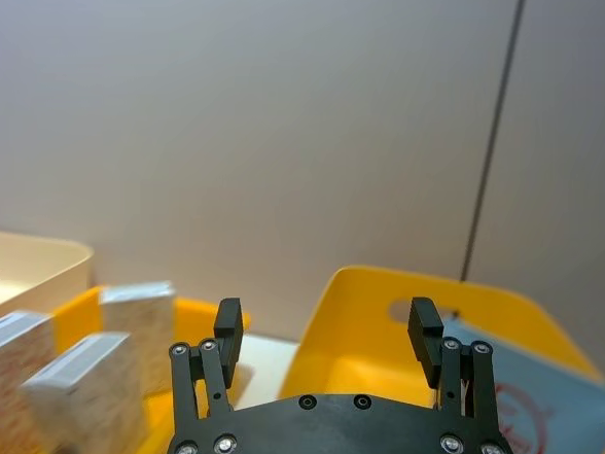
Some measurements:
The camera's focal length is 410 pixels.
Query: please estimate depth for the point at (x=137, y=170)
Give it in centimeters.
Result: 49.3 cm
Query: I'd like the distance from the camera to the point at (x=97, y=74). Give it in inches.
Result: 18.6 in
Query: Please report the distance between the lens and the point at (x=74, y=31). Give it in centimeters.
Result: 46.4 cm
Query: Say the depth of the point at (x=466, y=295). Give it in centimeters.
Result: 42.9 cm
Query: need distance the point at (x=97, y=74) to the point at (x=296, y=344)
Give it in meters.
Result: 0.403 m
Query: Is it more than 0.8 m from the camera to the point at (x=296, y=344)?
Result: no
